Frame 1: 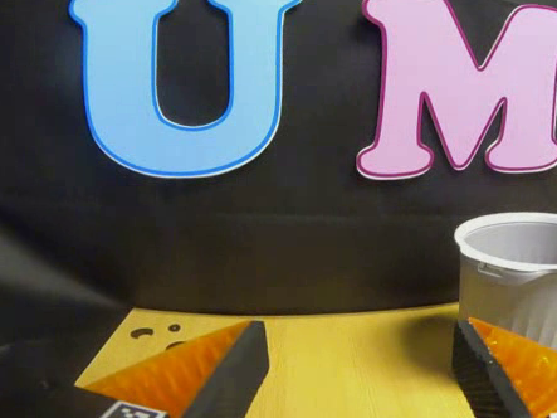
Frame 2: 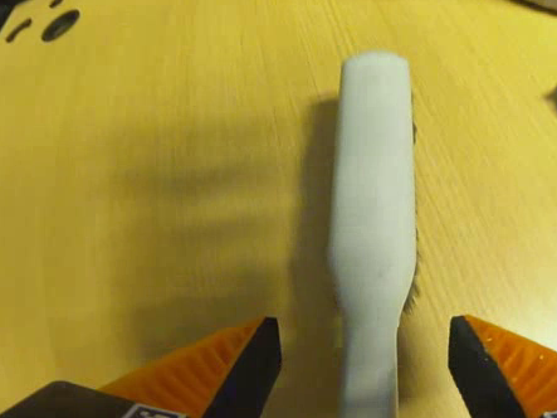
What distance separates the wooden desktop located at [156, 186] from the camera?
It's 9.7 inches away.
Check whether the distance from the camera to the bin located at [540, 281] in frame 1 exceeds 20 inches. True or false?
false
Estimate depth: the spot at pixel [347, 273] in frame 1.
About 26.2 inches from the camera.
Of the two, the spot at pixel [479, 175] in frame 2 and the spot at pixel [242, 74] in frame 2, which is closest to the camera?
Going with the spot at pixel [479, 175] in frame 2.
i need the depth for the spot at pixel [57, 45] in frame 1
Roughly 19.5 inches.
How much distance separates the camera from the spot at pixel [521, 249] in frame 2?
The camera is 6.9 inches from the spot at pixel [521, 249] in frame 2.
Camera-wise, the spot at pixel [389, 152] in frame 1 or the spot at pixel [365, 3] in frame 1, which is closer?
The spot at pixel [365, 3] in frame 1 is closer.
